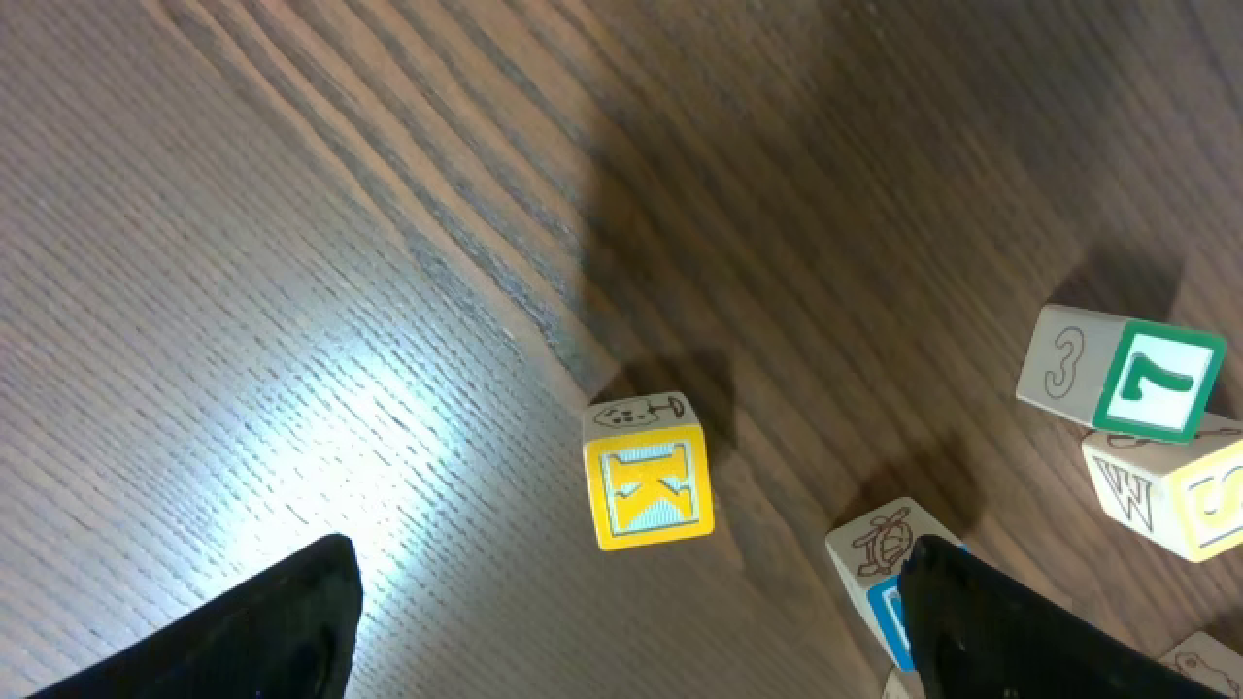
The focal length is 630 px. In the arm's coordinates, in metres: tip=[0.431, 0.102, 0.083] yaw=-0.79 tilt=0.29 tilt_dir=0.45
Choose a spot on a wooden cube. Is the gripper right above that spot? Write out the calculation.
Wooden cube: pixel (645, 453)
Where the gripper would land: (598, 445)
Offset right in the picture ≈ 0.011 m
Offset up in the picture ≈ -0.002 m
Picture right, in the arm's axes = (cos(yaw), sin(yaw)) = (cos(-0.79), sin(-0.79)) = (0.704, -0.710)
Picture up, in the arm's axes = (-sin(yaw), cos(yaw)) = (0.710, 0.704)
Move = offset right × picture right + offset up × picture up = 0.011 × (0.704, -0.710) + (-0.002) × (0.710, 0.704) = (0.006, -0.009) m
Goal = tip + move = (0.431, 0.102) + (0.006, -0.009) = (0.437, 0.093) m
Distance to move = √(0.006² + (-0.009)²) = 0.011 m
Lined up (within 0.02 m)? 0.011 < 0.02, so yes
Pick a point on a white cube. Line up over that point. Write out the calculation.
White cube: pixel (869, 544)
Where the gripper would land: (598, 445)
Offset right in the picture ≈ 0.079 m
Offset up in the picture ≈ -0.038 m
Picture right, in the arm's axes = (cos(yaw), sin(yaw)) = (cos(-0.79), sin(-0.79)) = (0.704, -0.710)
Picture up, in the arm's axes = (-sin(yaw), cos(yaw)) = (0.710, 0.704)
Move = offset right × picture right + offset up × picture up = 0.079 × (0.704, -0.710) + (-0.038) × (0.710, 0.704) = (0.029, -0.083) m
Goal = tip + move = (0.431, 0.102) + (0.029, -0.083) = (0.460, 0.019) m
Distance to move = √(0.029² + (-0.083)²) = 0.088 m
Already lined up (within 0.02 m)? 0.088 ≥ 0.02, so no
